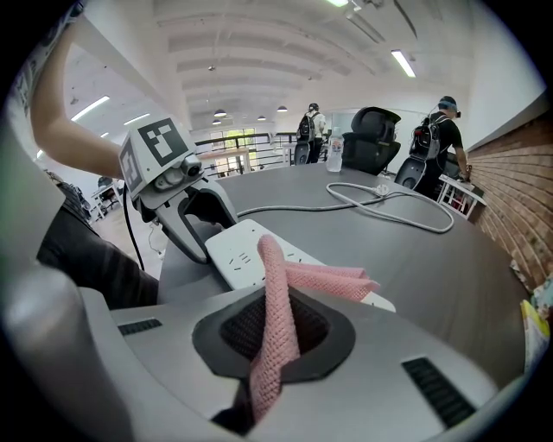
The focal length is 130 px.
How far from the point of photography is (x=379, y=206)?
28.8cm

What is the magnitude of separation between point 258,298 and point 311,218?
205 millimetres

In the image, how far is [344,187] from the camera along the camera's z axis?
0.398 metres

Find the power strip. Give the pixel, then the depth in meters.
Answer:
[235, 251], 0.152 meters

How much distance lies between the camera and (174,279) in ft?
0.476

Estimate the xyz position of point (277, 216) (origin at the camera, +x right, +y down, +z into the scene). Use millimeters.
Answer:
(-2, -6, 270)

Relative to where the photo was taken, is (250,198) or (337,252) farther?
(250,198)

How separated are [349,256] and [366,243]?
0.050 m

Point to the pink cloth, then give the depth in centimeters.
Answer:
[279,284], 8.8 centimeters

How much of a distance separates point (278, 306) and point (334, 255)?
132 mm

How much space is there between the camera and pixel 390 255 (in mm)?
165

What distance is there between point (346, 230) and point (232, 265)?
0.657ft

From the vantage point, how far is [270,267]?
0.327ft

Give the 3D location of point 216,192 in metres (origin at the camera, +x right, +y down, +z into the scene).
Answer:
(-0.104, -0.044, 0.204)

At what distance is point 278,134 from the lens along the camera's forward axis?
9.607 ft

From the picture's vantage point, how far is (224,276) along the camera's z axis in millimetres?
128

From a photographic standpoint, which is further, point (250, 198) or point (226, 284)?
point (250, 198)

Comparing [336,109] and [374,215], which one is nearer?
[374,215]

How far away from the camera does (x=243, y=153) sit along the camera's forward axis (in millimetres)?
1738
